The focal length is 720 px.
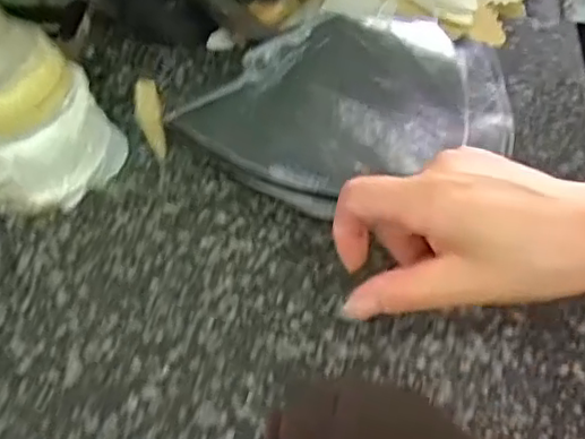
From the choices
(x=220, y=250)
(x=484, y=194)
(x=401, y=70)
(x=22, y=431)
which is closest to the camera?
(x=484, y=194)

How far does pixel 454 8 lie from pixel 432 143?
16.1cm

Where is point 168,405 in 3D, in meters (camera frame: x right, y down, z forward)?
(-0.058, 0.087, 0.348)

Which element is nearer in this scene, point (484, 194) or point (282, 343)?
point (484, 194)

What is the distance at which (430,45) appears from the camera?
1.539ft

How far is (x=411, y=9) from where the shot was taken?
52.7 cm

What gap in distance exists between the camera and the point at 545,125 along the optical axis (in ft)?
1.490

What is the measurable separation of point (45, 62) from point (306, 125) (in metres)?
0.143

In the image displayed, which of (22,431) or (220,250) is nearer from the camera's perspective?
(22,431)

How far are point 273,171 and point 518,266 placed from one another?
0.514 ft

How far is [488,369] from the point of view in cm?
35.4

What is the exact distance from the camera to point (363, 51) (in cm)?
44.3

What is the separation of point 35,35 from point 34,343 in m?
0.160

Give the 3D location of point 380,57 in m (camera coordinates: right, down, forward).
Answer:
(0.056, -0.103, 0.445)

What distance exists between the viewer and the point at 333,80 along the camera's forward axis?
0.430m

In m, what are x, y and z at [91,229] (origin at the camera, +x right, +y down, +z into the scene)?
(-0.111, 0.005, 0.409)

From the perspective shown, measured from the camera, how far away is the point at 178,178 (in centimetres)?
43.3

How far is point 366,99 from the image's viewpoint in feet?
1.397

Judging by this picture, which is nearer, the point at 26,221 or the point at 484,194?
the point at 484,194

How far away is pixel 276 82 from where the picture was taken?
1.415 ft

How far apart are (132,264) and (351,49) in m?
0.184

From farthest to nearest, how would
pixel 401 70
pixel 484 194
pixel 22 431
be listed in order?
pixel 401 70 > pixel 22 431 > pixel 484 194

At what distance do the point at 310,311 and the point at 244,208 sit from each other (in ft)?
0.247
